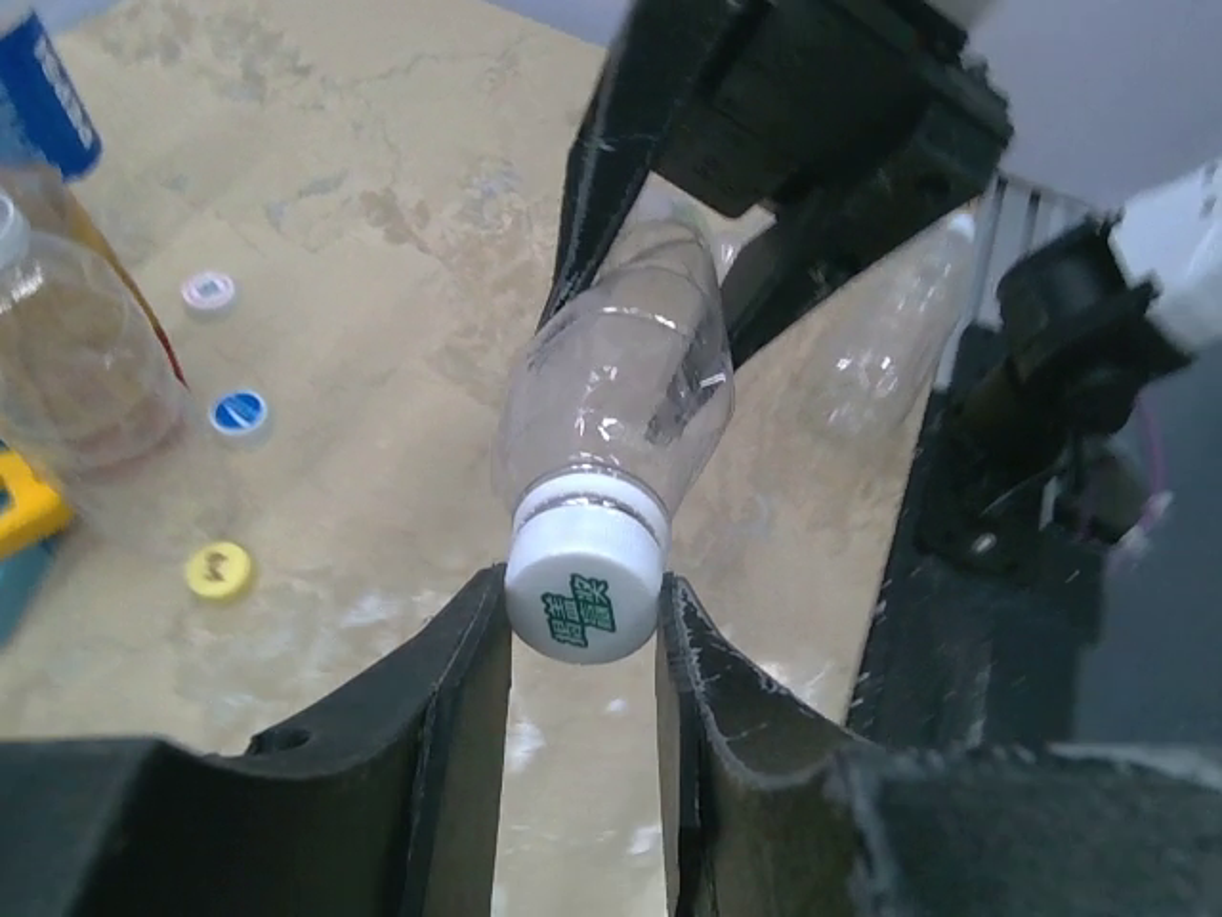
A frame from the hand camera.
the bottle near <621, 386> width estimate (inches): 1.9
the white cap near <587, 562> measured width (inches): 1.1
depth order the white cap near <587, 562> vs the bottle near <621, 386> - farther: bottle
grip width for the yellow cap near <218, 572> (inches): 1.2
